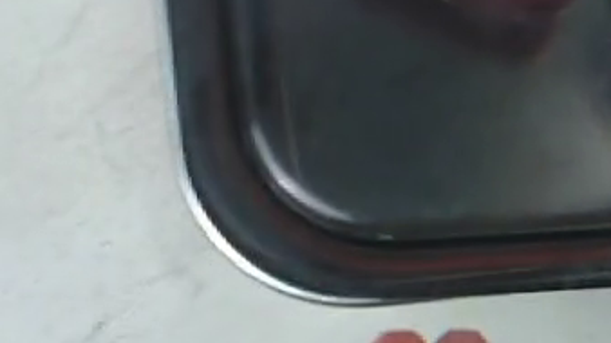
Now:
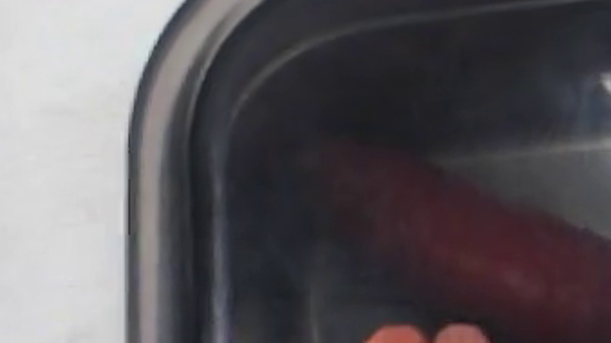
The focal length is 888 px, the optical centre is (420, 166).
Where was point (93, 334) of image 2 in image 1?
out of view
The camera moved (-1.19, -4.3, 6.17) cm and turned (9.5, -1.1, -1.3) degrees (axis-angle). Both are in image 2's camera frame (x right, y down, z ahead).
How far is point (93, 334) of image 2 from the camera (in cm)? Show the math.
In image 1: out of view, so can't triangulate
Depth ≈ 18.7 cm
